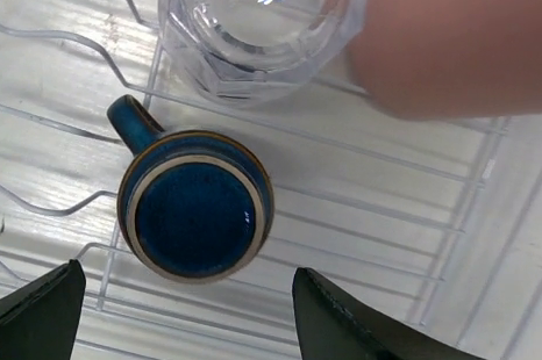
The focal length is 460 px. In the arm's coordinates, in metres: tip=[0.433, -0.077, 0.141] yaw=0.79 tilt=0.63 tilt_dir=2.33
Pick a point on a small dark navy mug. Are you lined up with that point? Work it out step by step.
Small dark navy mug: at (195, 201)
Spot straight below the gripper: (188, 254)
Gap right in the picture ≈ 0.003 m
Gap up in the picture ≈ 0.020 m
Picture right, in the arm's axes = (cos(yaw), sin(yaw)) = (cos(0.79), sin(0.79)) = (0.704, 0.710)
Picture up, in the arm's axes = (-sin(yaw), cos(yaw)) = (-0.710, 0.704)
Move = gap right × picture right + gap up × picture up = 0.003 × (0.704, 0.710) + 0.020 × (-0.710, 0.704) = (-0.012, 0.016) m
Target = tip + move = (0.433, -0.077) + (-0.012, 0.016) = (0.421, -0.061) m
Distance to move = √((-0.012)² + 0.016²) = 0.02000 m
Lined up (within 0.02 m)? 0.02000 ≥ 0.02, so no
